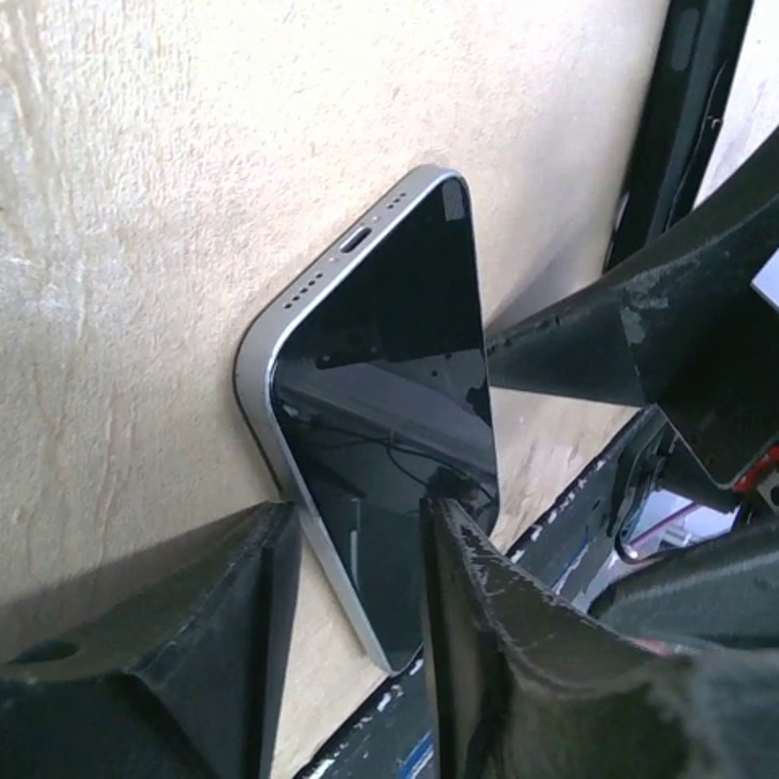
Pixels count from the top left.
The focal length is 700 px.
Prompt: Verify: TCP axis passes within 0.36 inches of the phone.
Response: no

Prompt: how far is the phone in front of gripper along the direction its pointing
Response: Still 0.8 inches.

